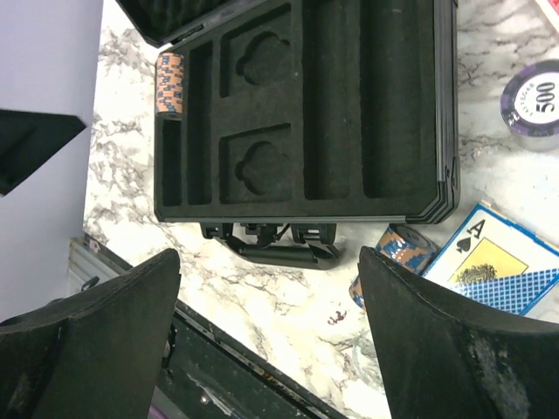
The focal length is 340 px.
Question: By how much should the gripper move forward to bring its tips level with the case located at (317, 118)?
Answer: 168 millimetres in the pointing direction.

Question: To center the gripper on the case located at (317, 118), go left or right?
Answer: Right, judging by the image.

